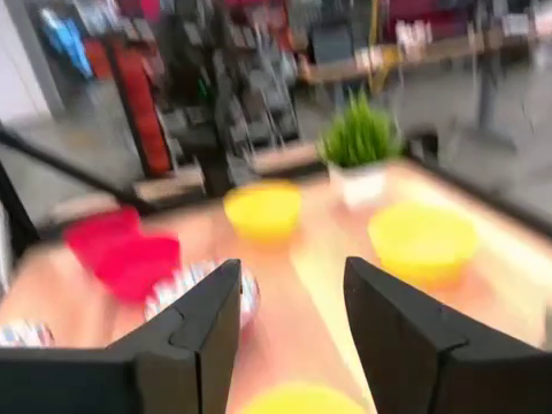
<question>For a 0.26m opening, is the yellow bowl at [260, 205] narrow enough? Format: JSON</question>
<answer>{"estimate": true}</answer>
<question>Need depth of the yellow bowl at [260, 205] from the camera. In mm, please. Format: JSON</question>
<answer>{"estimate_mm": 595}</answer>
